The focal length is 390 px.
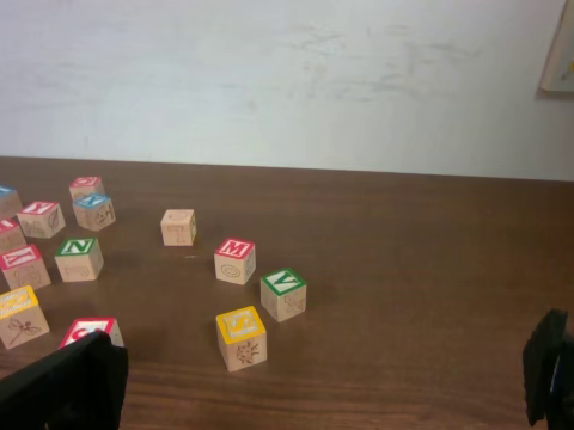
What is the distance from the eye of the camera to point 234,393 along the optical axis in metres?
0.28

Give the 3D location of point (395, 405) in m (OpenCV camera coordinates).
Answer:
(0.076, 0.133, 0.266)

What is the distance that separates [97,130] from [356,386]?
0.55m

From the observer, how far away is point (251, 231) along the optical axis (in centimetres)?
46.1

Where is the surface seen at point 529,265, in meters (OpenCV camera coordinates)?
(0.264, 0.055, 0.408)

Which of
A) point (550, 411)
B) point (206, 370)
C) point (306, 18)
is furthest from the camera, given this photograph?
point (306, 18)

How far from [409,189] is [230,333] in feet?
1.25

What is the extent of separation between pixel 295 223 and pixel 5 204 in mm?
343

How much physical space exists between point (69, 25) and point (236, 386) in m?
0.53

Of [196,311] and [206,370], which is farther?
[196,311]

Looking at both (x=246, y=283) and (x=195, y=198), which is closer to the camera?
(x=246, y=283)

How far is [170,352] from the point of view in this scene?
30.6 centimetres

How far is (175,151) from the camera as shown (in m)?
0.63

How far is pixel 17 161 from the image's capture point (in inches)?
24.96

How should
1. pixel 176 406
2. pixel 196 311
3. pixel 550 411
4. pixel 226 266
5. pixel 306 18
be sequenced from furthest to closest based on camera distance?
pixel 306 18 > pixel 226 266 > pixel 196 311 > pixel 176 406 > pixel 550 411

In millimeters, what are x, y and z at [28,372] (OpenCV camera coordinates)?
(-46, 28, 71)

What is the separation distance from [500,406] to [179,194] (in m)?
0.44

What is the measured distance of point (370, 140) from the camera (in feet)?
1.95

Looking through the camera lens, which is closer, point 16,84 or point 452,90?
point 452,90

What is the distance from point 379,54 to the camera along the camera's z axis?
53.1cm

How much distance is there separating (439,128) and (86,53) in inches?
20.67

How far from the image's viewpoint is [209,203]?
20.46 inches

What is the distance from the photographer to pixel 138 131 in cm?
61.5
